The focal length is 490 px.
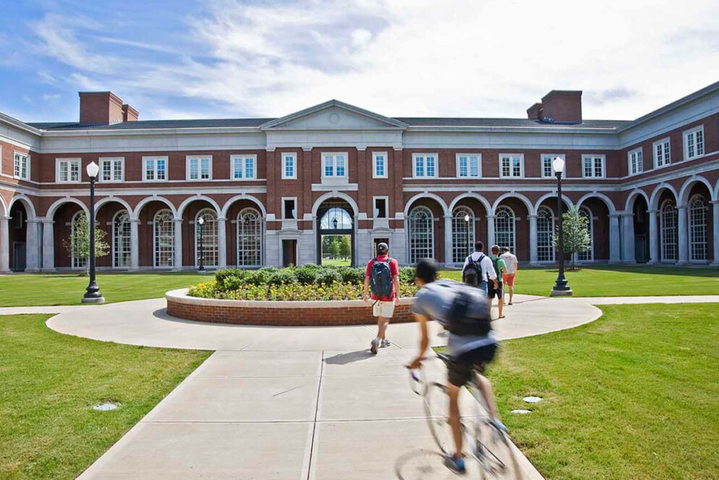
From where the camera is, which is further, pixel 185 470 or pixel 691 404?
pixel 691 404

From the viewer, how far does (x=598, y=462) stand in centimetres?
410

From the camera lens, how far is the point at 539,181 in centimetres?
4363

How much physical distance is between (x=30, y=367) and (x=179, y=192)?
36.8 metres

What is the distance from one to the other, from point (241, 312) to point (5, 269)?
36.6 m

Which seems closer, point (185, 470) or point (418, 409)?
point (185, 470)

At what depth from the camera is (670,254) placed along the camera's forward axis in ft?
131

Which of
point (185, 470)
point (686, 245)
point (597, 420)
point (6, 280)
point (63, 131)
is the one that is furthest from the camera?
point (63, 131)

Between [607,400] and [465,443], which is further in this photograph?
[607,400]

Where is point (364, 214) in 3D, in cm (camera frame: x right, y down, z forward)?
(45, -215, 4115)

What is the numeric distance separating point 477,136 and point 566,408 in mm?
40120

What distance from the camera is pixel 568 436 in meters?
4.65

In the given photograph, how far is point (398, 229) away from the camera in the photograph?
1622 inches

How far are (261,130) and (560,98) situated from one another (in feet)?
98.1

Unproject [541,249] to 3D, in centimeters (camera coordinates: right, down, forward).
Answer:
(1658, 88, 4490)

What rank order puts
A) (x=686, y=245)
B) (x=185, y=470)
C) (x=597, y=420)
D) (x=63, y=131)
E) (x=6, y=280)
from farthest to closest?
(x=63, y=131)
(x=686, y=245)
(x=6, y=280)
(x=597, y=420)
(x=185, y=470)

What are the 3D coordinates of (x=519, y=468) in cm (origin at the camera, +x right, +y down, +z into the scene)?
(127, 181, 390)

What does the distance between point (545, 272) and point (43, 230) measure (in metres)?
40.8

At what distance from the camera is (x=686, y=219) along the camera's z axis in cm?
3609

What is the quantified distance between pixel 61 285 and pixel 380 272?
2324cm

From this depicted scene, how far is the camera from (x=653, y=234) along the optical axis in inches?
1560

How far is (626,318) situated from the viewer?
11.6m

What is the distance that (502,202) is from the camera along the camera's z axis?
44.8 m
